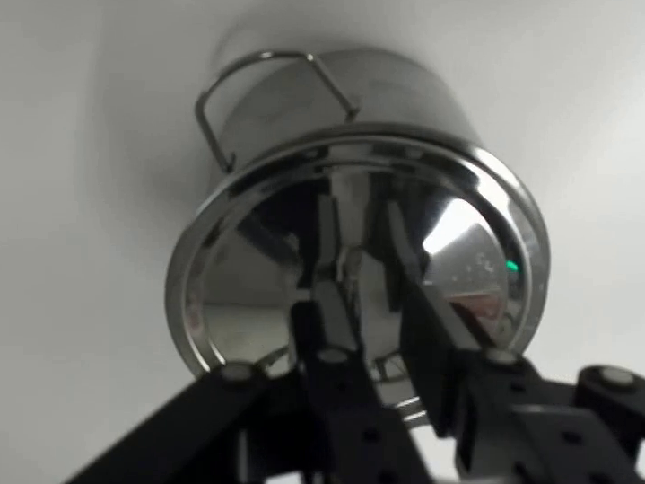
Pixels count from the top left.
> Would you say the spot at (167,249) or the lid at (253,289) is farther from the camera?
The spot at (167,249)
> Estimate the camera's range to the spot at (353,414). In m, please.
Approx. 0.103 m
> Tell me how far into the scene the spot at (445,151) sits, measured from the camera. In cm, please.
Approx. 16.8 cm
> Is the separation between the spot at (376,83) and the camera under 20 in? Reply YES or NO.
YES
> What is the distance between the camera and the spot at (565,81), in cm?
Approx. 23.0 cm
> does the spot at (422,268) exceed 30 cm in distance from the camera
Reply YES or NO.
NO
